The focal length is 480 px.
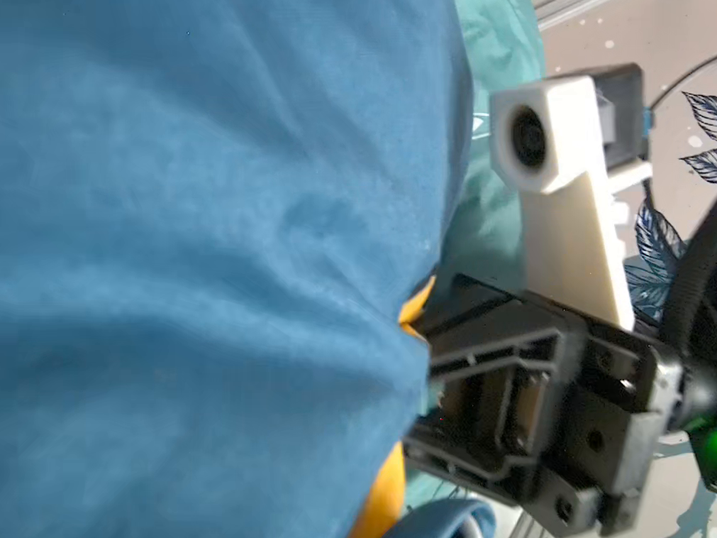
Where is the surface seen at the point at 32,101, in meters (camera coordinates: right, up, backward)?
(-0.029, 0.014, -0.051)

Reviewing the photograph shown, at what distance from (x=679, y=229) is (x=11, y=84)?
81.1cm

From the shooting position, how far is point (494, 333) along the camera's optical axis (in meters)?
0.152

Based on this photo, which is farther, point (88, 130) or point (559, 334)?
point (559, 334)

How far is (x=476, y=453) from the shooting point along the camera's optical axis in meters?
0.160

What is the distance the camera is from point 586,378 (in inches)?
6.22

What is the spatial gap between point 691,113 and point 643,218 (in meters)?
0.164

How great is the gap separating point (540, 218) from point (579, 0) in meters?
0.786

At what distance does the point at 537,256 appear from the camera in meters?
0.185

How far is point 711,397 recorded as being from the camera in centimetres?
19.8

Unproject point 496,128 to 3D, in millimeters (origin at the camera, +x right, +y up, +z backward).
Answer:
(50, 46, -167)

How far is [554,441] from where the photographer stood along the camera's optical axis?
16.0 cm

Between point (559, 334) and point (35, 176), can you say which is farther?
point (559, 334)

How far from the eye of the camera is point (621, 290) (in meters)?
0.157

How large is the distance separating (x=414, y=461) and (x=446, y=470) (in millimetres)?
12

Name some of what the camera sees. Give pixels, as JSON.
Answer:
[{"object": "blue fabric", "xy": [101, 260]}]

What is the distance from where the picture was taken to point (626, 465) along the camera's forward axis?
0.455ft
